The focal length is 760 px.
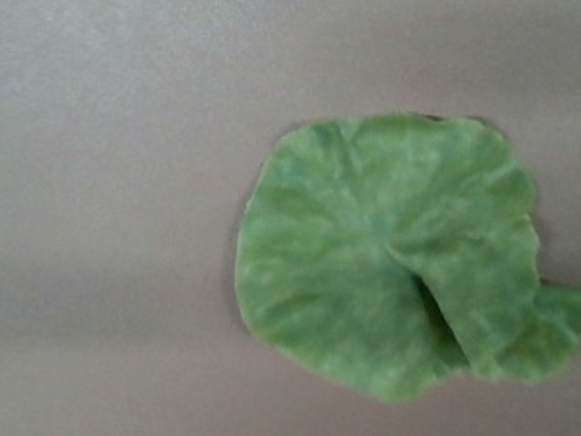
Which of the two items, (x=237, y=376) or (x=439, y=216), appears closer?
(x=439, y=216)

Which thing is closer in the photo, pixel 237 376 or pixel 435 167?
pixel 435 167

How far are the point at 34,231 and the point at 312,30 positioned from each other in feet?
0.424

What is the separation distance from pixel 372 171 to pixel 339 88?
0.104 feet

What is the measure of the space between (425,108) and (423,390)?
4.26 inches

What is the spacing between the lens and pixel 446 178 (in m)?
0.272

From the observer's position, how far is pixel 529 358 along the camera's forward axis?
10.79 inches

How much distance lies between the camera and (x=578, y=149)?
0.883 ft

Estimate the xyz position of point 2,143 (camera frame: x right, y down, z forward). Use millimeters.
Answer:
(-105, -27, 287)

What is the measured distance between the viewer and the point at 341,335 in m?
0.290

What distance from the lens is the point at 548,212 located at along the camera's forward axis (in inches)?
10.86

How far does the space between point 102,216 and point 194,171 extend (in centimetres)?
4.0

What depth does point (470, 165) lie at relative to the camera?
27.0cm

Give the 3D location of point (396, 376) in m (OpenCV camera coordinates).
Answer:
(0.041, 0.061, 0.289)

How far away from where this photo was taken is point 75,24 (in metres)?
0.275

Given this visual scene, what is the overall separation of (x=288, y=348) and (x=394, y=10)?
0.428 feet

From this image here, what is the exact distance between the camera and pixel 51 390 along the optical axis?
12.16 inches

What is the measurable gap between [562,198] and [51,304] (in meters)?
0.199

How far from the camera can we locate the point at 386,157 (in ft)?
0.900

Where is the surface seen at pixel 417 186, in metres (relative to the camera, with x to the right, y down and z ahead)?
(0.047, -0.011, 0.274)

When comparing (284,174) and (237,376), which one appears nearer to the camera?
(284,174)
